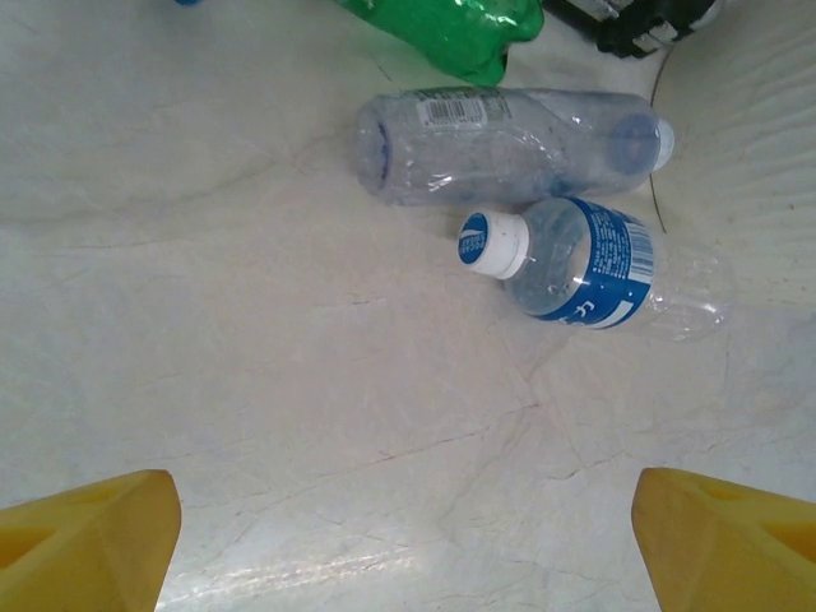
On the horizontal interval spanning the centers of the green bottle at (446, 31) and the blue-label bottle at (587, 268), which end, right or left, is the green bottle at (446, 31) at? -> Left
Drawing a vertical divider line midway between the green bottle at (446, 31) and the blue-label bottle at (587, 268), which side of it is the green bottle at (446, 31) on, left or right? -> Left
